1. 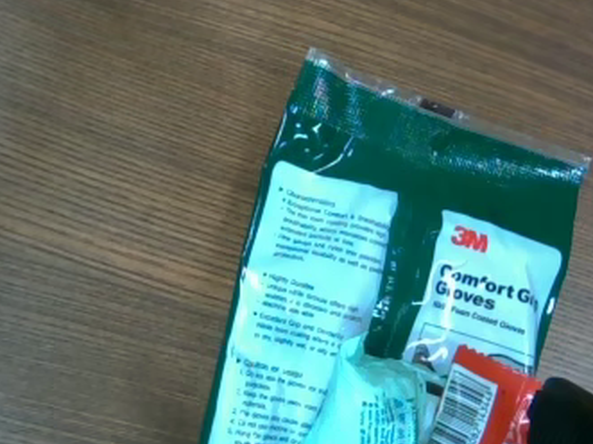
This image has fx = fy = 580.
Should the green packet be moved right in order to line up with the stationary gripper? No.
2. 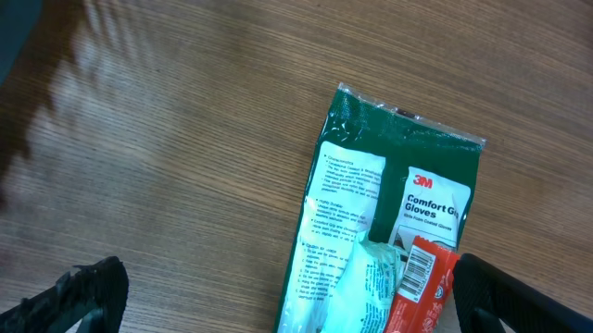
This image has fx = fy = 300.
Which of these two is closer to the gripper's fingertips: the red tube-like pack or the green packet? red tube-like pack
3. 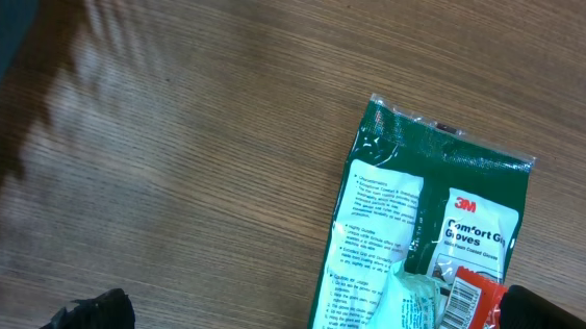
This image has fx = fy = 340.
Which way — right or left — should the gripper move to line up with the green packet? right
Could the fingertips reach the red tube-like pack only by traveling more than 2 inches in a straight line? Yes.
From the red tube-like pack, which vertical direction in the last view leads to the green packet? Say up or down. up
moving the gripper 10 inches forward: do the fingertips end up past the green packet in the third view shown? Yes.
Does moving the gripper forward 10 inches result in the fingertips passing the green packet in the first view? Yes.
